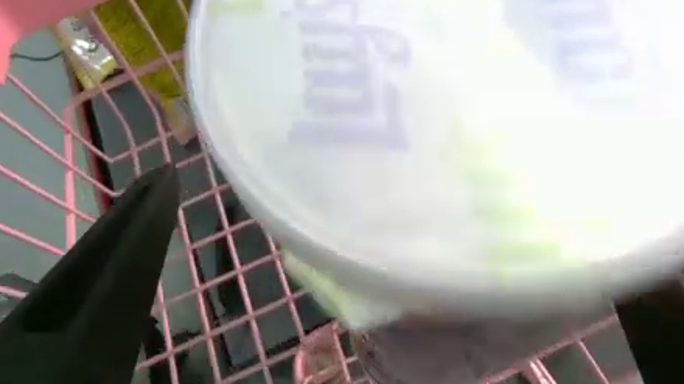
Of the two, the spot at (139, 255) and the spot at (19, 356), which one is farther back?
The spot at (139, 255).
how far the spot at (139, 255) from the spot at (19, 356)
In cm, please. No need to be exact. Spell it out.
Three centimetres.
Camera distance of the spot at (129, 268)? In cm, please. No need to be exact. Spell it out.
Nine centimetres.
